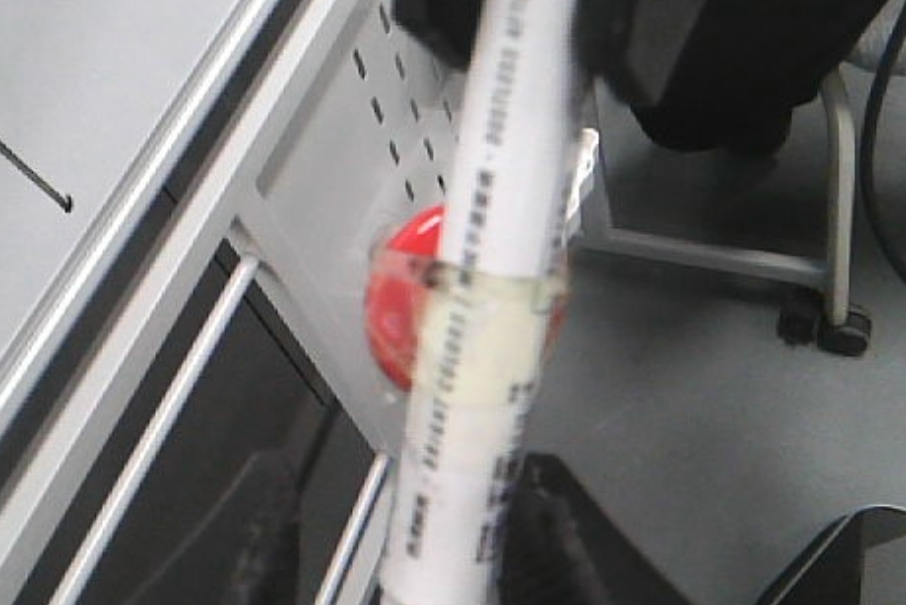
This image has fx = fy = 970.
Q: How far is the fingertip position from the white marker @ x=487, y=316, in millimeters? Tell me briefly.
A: Measured at the fingertips, my distance to the white marker @ x=487, y=316 is 33 millimeters.
